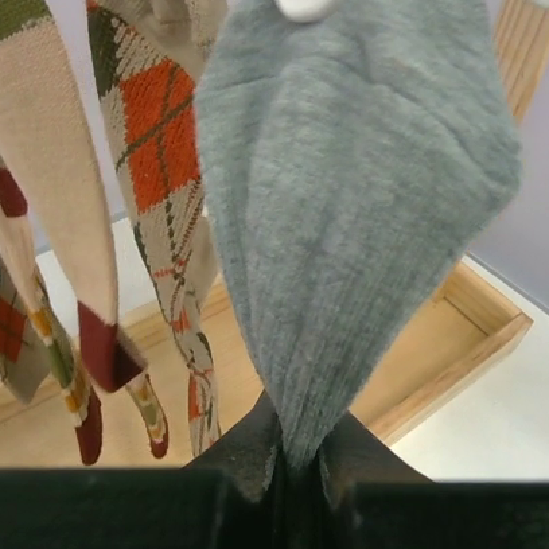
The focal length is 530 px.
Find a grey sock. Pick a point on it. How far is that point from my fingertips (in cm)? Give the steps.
Where the fingertips would meet: at (299, 379), depth ≈ 14.9 cm
Grey sock: at (351, 215), depth ≈ 7.8 cm
Ahead = object depth − fingertip depth = 7.8 − 14.9 = -7.1 cm
Right of the fingertips ≈ 0.9 cm
Down from the fingertips ≈ -3.3 cm
Total distance = √(ahead² + right² + down²) = √((-7.1)² + 0.9² + (-3.3)²) = 7.9 cm
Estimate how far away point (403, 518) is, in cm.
3.3
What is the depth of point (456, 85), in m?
0.078
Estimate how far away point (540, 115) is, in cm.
57.8
